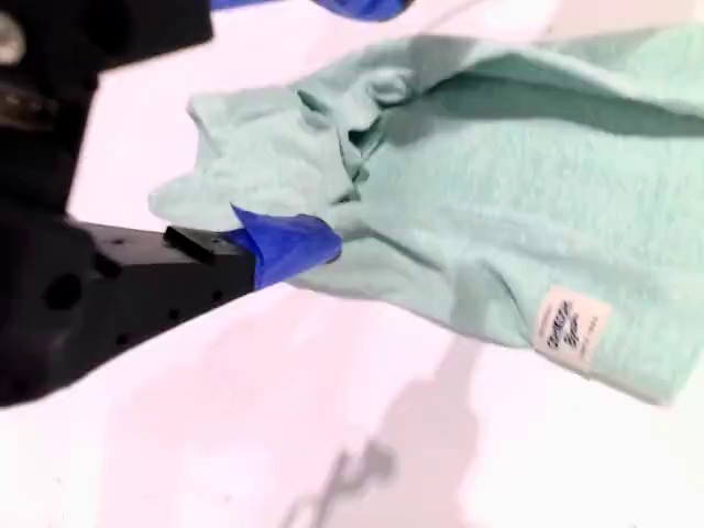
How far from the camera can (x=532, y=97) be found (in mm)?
144

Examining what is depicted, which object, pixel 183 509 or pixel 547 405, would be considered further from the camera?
pixel 183 509

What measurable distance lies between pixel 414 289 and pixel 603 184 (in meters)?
0.071

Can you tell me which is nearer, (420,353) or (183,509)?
(420,353)

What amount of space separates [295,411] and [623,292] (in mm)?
141

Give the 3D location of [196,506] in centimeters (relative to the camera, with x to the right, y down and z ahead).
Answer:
(-8.3, 12.4, 22.4)

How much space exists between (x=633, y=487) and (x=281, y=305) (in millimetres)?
150

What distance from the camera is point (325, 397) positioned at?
18.9 centimetres

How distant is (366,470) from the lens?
0.174 metres

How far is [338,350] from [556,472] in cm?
9.2

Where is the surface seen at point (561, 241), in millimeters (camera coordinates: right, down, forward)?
(64, -9, 133)

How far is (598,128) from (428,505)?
0.142m

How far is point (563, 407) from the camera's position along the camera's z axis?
135mm

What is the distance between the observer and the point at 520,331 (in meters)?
0.141

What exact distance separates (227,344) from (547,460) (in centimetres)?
16.1

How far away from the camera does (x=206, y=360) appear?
0.786 feet

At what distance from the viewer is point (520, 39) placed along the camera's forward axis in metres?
0.150

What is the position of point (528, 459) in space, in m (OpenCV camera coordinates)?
(0.056, 0.061, 0.139)

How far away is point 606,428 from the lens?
0.128m

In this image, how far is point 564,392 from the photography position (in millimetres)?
135

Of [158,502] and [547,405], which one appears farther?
[158,502]
